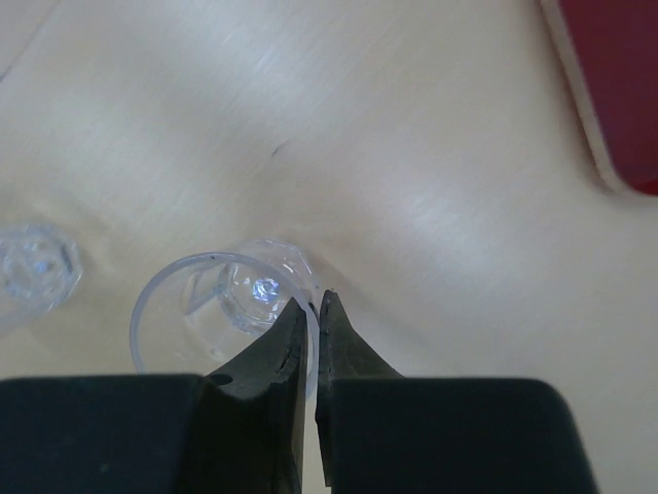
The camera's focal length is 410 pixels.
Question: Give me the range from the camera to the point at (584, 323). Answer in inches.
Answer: about 8.8 in

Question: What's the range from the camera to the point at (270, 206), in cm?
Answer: about 22.5 cm

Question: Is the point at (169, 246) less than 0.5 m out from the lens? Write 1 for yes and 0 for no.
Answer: 1

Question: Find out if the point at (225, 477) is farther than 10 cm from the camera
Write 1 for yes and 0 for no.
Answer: 0

